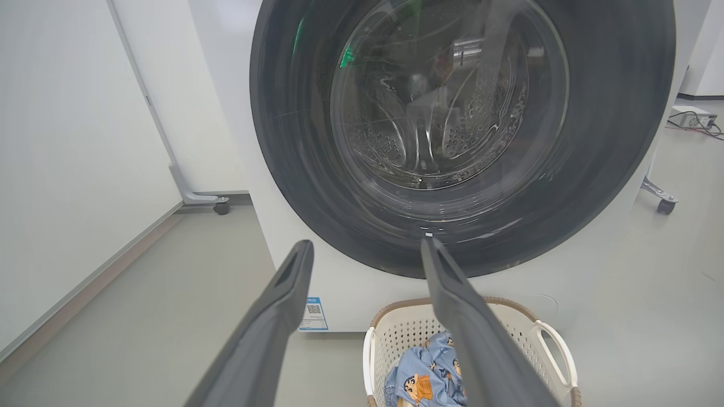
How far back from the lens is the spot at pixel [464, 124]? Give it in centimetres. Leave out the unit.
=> 37.1
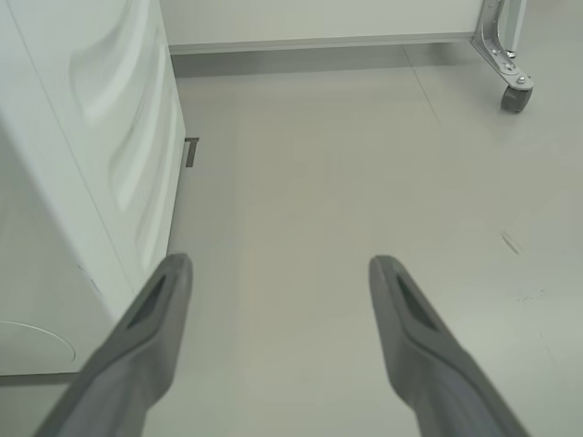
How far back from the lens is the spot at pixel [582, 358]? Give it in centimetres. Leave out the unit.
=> 50.7
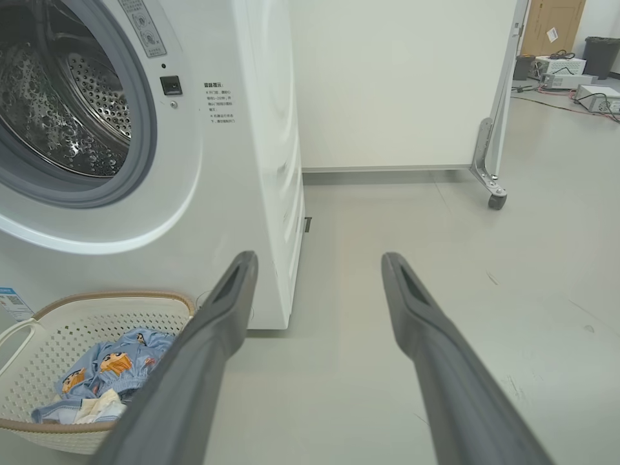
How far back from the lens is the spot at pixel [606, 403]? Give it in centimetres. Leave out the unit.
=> 48.5
